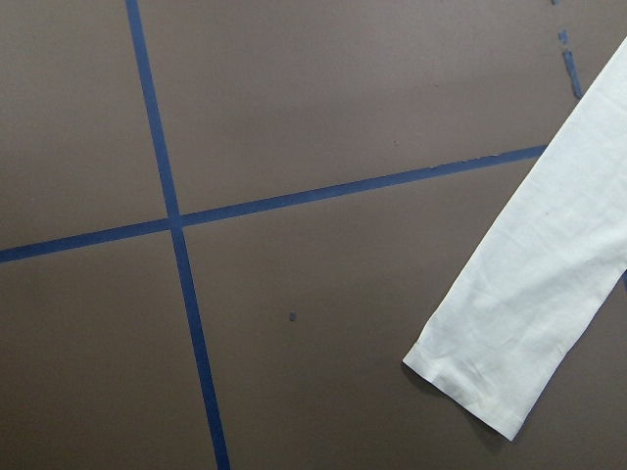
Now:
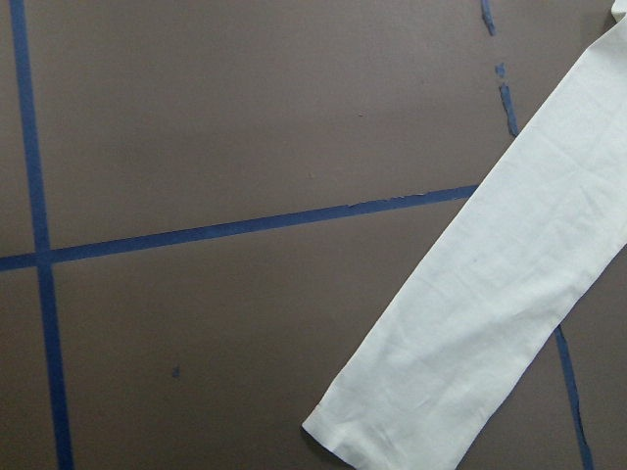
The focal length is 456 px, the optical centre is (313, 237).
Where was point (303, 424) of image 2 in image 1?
[403, 359]
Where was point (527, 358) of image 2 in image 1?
[599, 300]
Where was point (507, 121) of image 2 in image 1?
[572, 85]
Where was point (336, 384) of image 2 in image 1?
[430, 325]
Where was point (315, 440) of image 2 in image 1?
[416, 372]
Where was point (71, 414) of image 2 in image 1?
[208, 354]
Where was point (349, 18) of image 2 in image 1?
out of view
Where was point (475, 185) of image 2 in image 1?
[544, 145]
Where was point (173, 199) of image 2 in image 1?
[279, 167]
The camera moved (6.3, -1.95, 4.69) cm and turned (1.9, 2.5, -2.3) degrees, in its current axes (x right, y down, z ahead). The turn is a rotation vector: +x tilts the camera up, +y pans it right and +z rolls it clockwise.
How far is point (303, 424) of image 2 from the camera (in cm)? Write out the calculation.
Same point in image 1: (403, 359)
Lens distortion: small
With the camera's turn undone = (403, 359) rotated by (-1.9, -2.5, 2.3) degrees = (378, 378)
Disparity in x = 378 - 303 = 75 px
Pixels from centre = 378 - 313 = 65 px
Depth = (focal length * move right - pixels from centre * move ahead) / disparity = (456 * 6.3 - 65 * 4.69) / 75 = (2872.8 - 304.85) / 75 = 2567.95 / 75 = 34.2 cm
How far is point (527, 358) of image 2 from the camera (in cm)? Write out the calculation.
Same point in image 1: (599, 300)
Lens distortion: small
With the camera's turn undone = (599, 300) rotated by (-1.9, -2.5, 2.3) degrees = (570, 324)
Disparity in x = 570 - 527 = 43 px
Pixels from centre = 570 - 313 = 257 px
Depth = (focal length * move right - pixels from centre * move ahead) / disparity = (456 * 6.3 - 257 * 4.69) / 43 = (2872.8 - 1205.33) / 43 = 1667.47 / 43 = 38.8 cm
